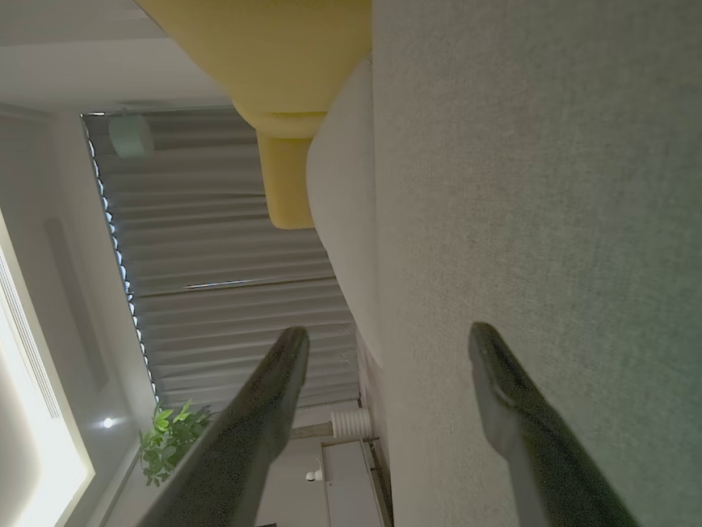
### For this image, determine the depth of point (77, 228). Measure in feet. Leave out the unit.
11.7

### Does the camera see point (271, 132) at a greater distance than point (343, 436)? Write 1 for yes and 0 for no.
0

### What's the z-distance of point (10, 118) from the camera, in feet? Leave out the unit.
9.7

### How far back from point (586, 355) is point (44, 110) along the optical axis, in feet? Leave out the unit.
10.1

